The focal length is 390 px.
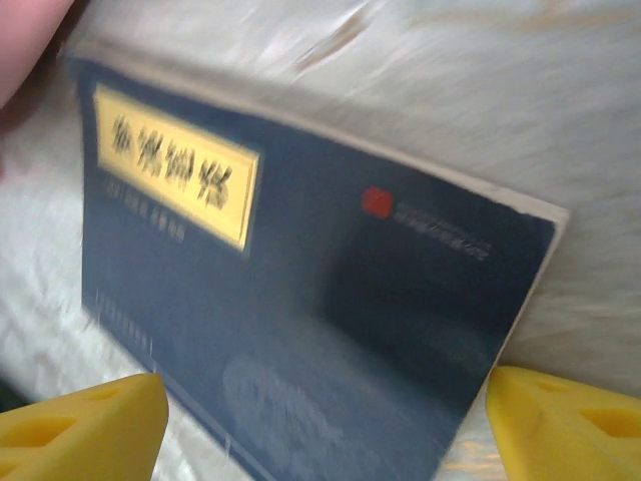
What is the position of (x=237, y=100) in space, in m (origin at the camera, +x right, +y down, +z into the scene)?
(-0.028, -0.046, 0.129)

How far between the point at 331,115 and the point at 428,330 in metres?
0.06

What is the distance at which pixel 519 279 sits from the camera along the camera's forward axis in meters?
0.08

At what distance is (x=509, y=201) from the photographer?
0.285 ft

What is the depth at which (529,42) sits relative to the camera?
8.1 centimetres

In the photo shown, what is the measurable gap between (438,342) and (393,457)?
4.0cm

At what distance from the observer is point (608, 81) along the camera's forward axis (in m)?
0.07

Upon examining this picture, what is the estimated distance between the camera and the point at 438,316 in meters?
0.10

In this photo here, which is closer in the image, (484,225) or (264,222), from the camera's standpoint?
(484,225)

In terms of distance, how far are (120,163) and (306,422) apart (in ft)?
0.42

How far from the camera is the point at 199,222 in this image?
0.14 metres

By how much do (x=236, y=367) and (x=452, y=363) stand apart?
8.0 cm

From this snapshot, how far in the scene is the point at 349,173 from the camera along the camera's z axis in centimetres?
10.3

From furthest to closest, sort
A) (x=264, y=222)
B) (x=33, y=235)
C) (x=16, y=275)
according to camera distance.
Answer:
(x=16, y=275) → (x=33, y=235) → (x=264, y=222)

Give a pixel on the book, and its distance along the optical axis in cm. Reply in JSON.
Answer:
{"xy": [300, 301], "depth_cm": 11.9}

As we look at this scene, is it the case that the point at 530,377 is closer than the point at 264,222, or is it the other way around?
the point at 530,377

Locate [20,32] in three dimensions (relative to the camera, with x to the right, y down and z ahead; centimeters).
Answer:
(-13.0, -9.0, 16.8)

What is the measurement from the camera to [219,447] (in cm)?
15.8
